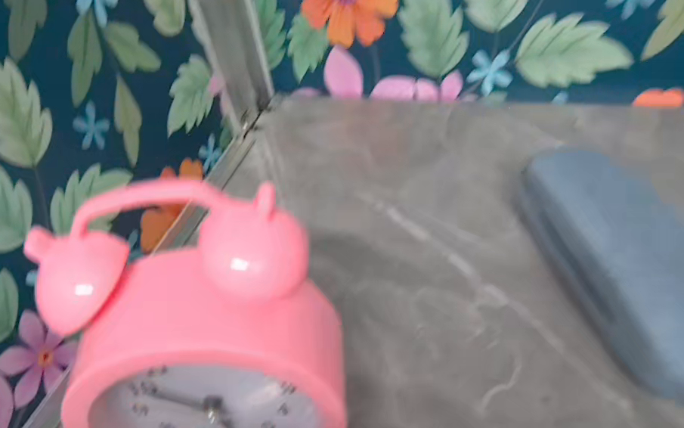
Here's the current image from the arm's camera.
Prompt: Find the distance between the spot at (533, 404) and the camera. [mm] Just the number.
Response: 225

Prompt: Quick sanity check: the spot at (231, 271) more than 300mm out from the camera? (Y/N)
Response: N.

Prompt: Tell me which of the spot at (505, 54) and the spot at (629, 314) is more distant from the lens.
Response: spot at (505, 54)

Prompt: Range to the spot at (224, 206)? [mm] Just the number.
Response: 169

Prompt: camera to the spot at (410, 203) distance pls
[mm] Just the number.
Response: 347

